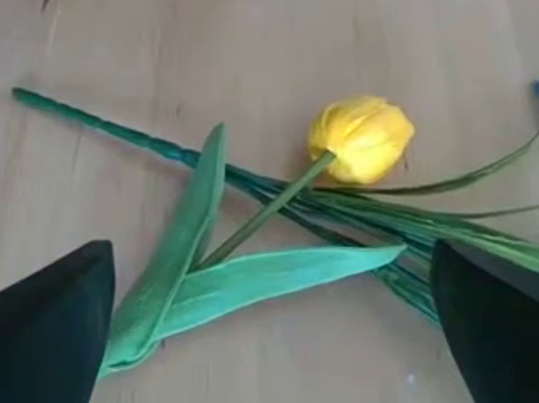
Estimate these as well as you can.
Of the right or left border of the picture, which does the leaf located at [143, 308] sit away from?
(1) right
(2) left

1

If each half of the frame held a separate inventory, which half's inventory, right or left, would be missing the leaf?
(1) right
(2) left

1

